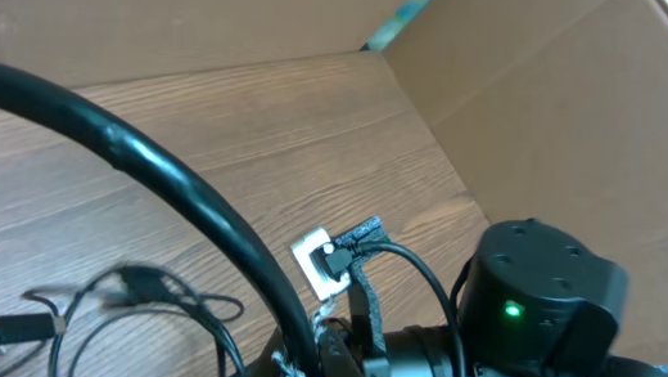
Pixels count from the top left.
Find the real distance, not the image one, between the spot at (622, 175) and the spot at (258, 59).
65.4 cm

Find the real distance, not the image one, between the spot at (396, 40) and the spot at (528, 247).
82.2 cm

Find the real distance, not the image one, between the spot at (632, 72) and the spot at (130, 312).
80.5 cm

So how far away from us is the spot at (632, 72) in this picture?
68.3 cm

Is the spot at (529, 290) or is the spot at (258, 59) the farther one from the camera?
the spot at (258, 59)

